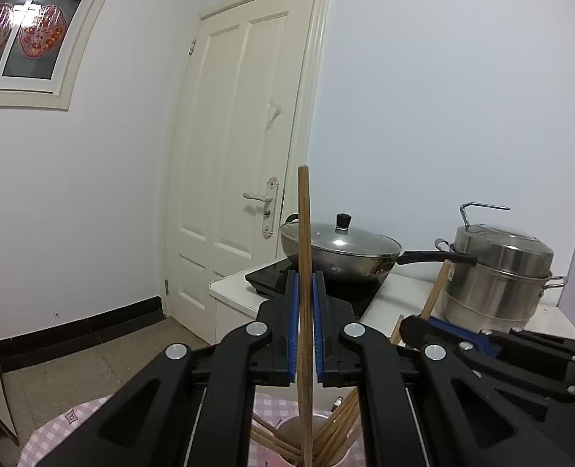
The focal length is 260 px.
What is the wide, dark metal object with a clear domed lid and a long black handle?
It is a lidded wok or frying pan.

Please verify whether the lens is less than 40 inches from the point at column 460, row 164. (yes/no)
Yes.

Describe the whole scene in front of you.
You are in a room with pale walls, a white panelled door and a dark baseboard, and a lidded pan and a shiny metal pot stand on a white surface. In front of them, a container holds several thin wooden sticks, with one standing upright near your black gripper. Part of a pink and white checked surface shows at the bottom.

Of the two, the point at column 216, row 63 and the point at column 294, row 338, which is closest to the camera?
point at column 294, row 338

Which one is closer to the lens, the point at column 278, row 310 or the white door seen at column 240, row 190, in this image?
point at column 278, row 310

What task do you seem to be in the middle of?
You seem to be putting a wooden stick into a container with other sticks, or taking it out.

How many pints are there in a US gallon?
Eight pints

